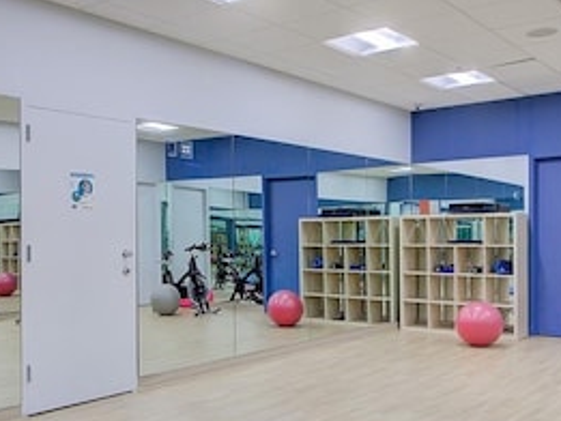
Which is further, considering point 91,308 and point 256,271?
point 256,271

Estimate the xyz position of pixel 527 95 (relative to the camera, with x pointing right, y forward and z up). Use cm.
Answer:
(325, 913, 150)

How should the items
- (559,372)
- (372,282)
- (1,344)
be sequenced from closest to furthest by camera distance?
(1,344) < (559,372) < (372,282)

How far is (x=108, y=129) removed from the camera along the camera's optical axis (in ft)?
18.4

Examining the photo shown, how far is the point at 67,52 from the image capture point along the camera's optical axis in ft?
17.6

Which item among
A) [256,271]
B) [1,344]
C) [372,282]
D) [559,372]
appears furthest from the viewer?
[372,282]

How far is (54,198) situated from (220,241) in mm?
2505

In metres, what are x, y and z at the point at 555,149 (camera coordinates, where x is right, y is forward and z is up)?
(3.57, 9.00, 0.78)

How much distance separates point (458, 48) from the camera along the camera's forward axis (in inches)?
268

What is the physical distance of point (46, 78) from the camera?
5162 mm

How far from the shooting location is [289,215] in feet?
27.7

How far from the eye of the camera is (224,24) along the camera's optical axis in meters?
5.91

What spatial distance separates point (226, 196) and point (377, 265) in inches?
121

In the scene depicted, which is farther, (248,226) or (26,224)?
(248,226)

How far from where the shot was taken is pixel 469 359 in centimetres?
727

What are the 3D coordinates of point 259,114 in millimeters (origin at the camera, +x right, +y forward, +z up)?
(-247, 7356, 1027)

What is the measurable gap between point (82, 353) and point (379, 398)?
8.04 ft

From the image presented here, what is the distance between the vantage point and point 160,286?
21.7 ft

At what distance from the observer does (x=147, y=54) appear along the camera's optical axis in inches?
238

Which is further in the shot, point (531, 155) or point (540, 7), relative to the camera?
point (531, 155)

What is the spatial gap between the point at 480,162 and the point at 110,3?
595 cm

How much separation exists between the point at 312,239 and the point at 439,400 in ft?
12.4

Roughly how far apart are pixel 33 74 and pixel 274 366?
147 inches
